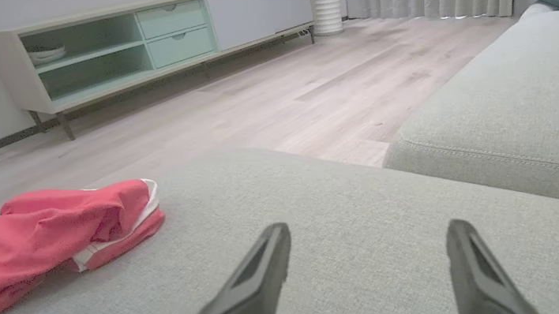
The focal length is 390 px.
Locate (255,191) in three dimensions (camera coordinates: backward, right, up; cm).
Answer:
(-46.8, -2.7, -4.1)

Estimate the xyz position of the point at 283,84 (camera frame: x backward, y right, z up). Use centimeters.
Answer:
(-234.3, 3.4, 41.6)

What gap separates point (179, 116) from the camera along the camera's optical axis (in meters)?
2.116

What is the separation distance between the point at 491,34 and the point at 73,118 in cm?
269.9

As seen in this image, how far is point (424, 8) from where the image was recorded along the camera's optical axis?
362.7 cm

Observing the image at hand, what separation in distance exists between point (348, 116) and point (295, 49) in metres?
1.667

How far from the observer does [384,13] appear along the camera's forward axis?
392.5cm

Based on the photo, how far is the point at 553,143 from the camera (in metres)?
0.471

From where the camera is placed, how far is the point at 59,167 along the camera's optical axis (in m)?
1.780

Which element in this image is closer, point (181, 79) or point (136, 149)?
point (136, 149)

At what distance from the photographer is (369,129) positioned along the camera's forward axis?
59.51 inches

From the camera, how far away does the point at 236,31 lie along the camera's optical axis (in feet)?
8.829

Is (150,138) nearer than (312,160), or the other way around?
(312,160)

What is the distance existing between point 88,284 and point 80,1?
2349 millimetres

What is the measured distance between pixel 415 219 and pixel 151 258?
250mm

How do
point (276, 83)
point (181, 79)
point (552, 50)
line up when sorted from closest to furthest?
point (552, 50)
point (276, 83)
point (181, 79)

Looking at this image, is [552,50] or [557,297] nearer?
[557,297]

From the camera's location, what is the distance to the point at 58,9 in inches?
90.11

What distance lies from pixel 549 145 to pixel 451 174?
0.452ft

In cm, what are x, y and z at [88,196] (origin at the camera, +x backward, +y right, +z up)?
(-40.1, -17.4, -3.9)

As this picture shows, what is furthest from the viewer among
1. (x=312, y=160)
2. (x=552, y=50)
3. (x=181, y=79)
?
(x=181, y=79)

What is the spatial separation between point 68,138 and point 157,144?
0.577 metres

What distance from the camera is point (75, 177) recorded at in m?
1.647
